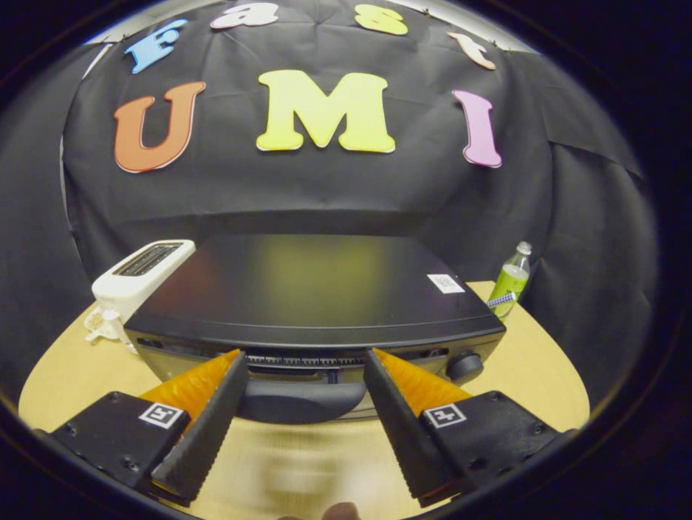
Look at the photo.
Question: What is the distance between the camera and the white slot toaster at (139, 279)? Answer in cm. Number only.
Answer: 22.0

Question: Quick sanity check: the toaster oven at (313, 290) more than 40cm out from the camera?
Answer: nope

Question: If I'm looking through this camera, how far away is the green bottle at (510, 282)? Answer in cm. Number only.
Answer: 35.3

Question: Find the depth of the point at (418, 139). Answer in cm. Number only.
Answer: 53.6

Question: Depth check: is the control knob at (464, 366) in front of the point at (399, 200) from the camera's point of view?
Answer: yep

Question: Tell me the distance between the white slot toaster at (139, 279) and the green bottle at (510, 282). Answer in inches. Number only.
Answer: 23.0

